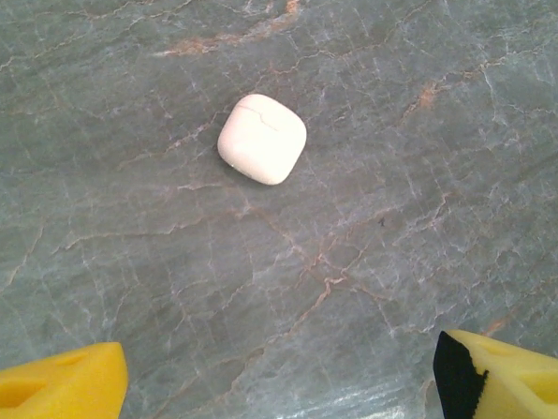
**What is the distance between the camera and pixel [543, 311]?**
0.27 m.

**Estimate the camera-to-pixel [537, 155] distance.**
0.29 m.

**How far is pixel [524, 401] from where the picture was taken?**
0.06 m.

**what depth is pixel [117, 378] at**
0.09 m.

